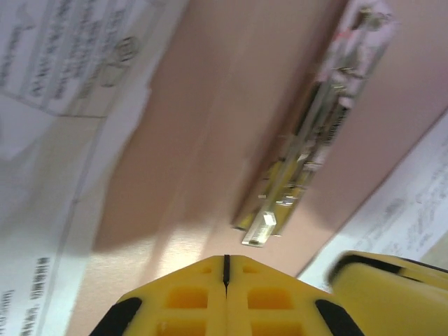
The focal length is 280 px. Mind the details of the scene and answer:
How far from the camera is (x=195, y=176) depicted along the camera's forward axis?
95 millimetres

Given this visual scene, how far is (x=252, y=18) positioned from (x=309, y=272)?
0.149 m

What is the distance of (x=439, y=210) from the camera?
0.261 meters

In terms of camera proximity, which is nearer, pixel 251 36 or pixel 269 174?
pixel 251 36

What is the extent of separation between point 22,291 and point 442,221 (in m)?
0.354

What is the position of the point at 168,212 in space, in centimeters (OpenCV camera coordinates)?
(-1.9, 1.6, 9.6)

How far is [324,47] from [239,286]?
0.280 ft

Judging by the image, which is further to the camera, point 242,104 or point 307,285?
point 242,104

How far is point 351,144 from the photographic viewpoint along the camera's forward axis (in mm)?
134

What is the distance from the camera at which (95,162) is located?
74 millimetres

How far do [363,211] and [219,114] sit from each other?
132 millimetres

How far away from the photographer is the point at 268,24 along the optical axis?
8.4cm

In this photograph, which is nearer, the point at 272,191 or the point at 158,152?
the point at 158,152

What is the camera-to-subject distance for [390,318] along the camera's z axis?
2.93 inches

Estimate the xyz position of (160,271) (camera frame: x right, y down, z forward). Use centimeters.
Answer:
(-2.5, 4.0, 10.6)

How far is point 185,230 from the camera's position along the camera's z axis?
10.3cm

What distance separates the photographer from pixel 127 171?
0.267 feet
